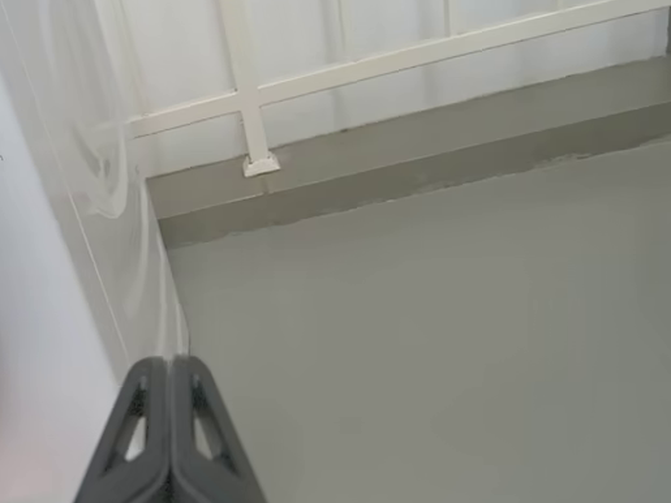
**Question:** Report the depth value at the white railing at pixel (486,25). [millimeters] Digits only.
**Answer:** 1459

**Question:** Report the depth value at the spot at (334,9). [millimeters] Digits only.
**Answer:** 1382

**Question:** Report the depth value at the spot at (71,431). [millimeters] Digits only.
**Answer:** 495

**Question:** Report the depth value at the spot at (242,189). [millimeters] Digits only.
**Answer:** 1332

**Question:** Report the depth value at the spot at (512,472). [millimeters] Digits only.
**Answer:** 711

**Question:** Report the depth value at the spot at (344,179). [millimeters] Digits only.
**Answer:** 1318

